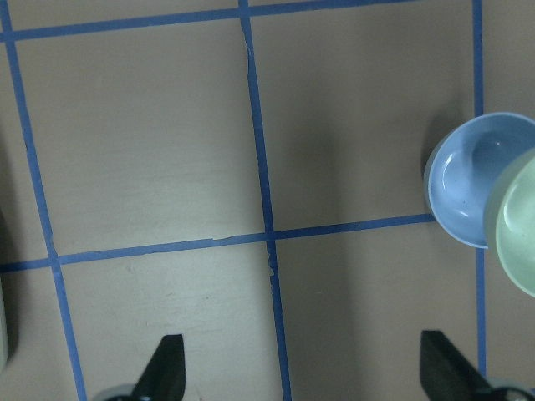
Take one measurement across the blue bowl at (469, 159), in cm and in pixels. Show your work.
Real size ≈ 12.4 cm
Edge pixels: (445, 229), (500, 113)
Size in pixels = √((500 - 445)² + (229 - 113)²) = 128 px
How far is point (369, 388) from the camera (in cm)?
46.5
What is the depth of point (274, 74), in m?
0.404
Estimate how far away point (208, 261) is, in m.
0.432
